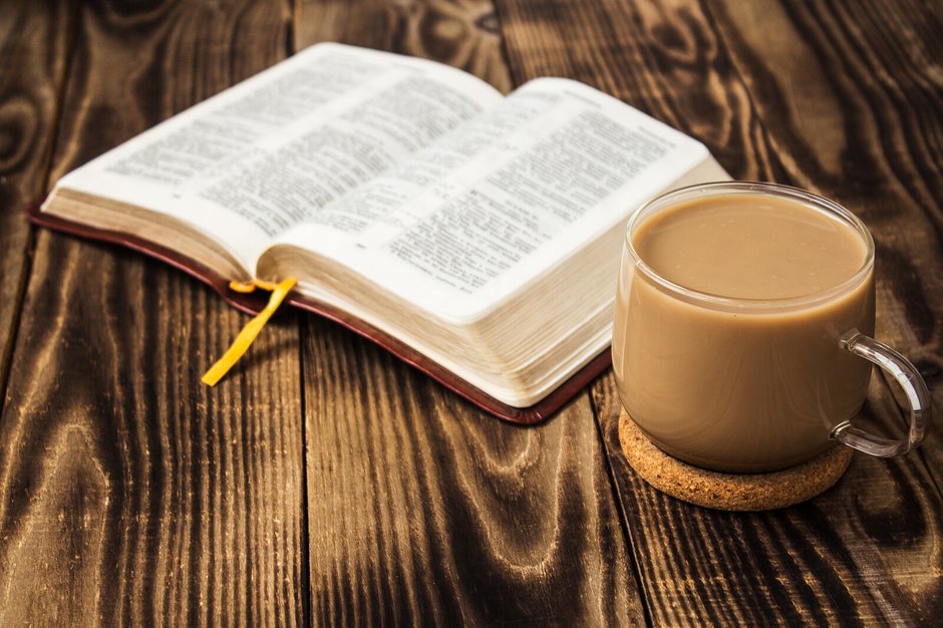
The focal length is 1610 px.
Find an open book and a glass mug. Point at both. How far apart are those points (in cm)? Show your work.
Open book: pixel (404, 209), depth ≈ 68.5 cm
Glass mug: pixel (750, 335), depth ≈ 54.1 cm
Gap across the image ≈ 13.2 cm
Depth gap = 68.5 - 54.1 = 14.4 cm
Distance = √(gap across the image² + depth gap²) = √(13.2² + 14.4²) = 19.5 cm
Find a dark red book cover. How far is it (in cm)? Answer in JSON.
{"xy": [346, 320], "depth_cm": 66.9}
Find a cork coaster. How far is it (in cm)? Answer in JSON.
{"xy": [729, 483], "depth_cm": 58.1}
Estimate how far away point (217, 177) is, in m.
0.735
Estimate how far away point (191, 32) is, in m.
0.951
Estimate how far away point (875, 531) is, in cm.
57.5
